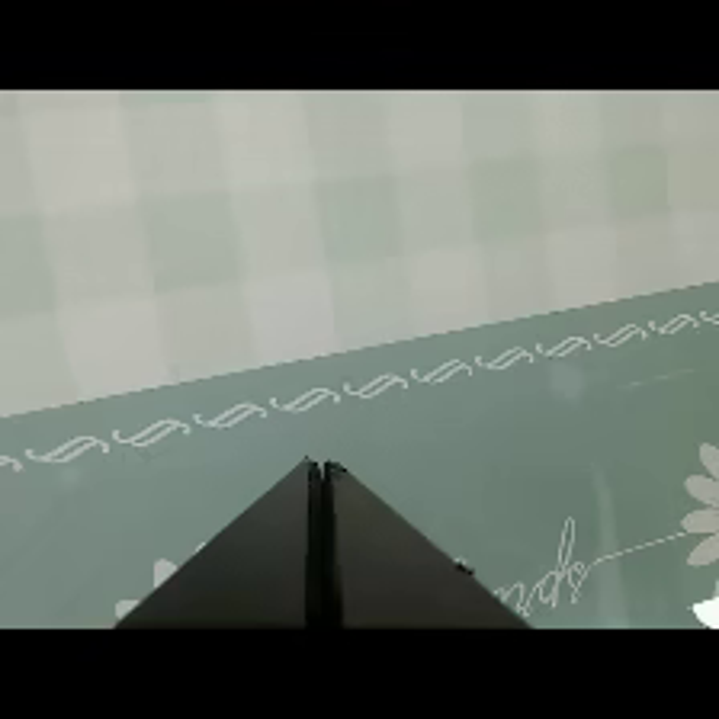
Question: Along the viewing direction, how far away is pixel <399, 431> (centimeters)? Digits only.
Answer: 36.1

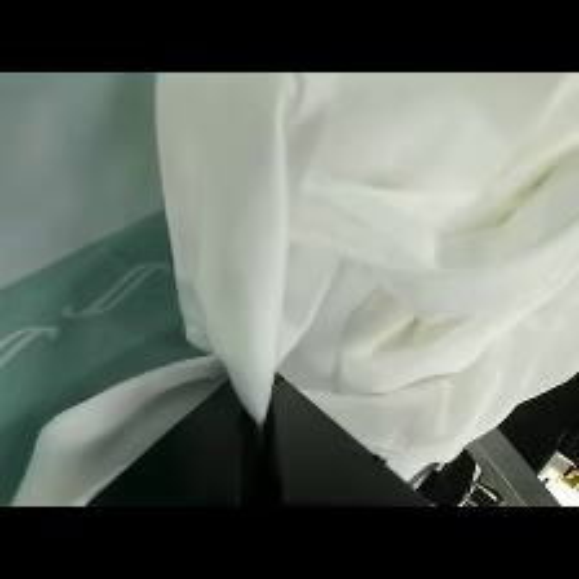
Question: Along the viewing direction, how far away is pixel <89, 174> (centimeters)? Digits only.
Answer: 14.1

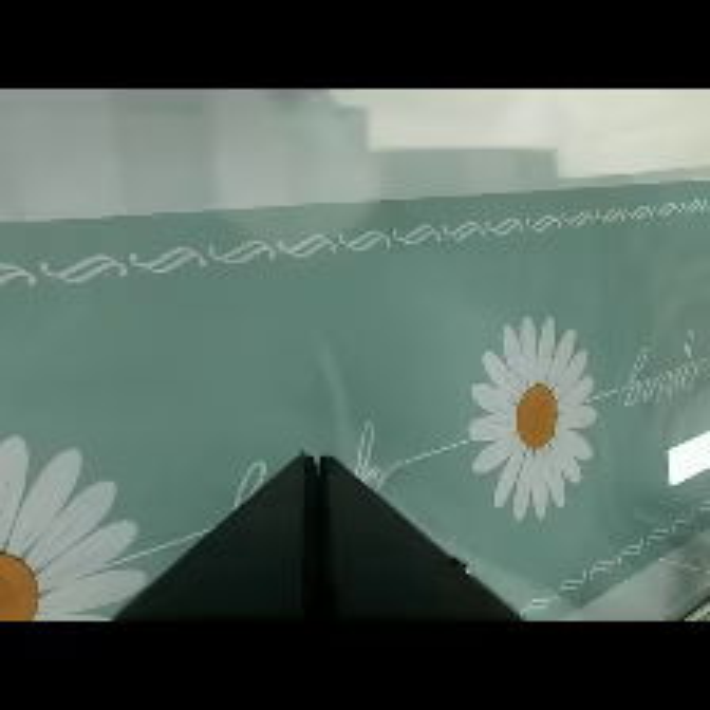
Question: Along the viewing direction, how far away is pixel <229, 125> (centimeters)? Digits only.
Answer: 31.7

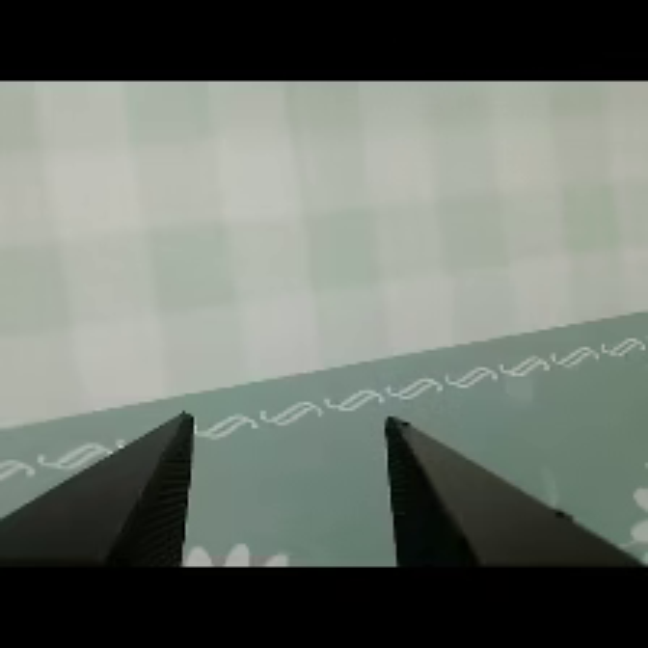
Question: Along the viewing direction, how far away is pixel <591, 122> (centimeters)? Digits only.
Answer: 39.9

